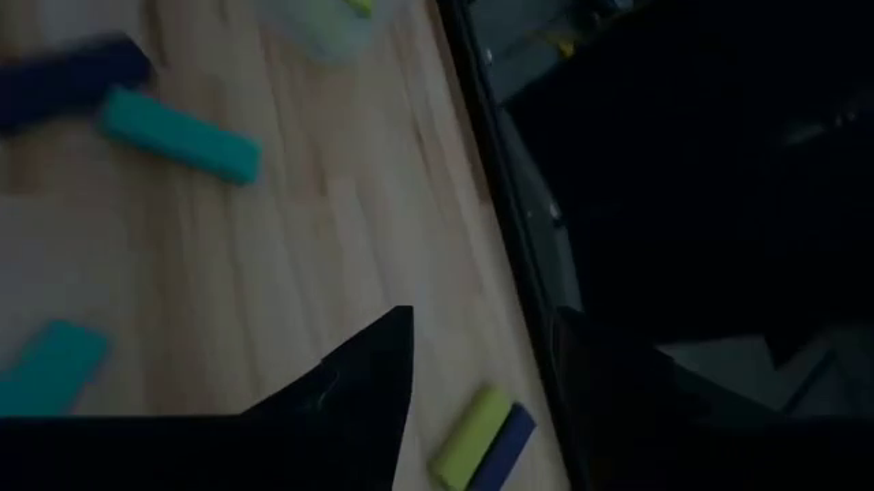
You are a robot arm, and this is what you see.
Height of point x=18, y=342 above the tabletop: 0.0 cm.
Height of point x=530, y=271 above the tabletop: 1.6 cm.
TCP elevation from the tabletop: 18.1 cm.
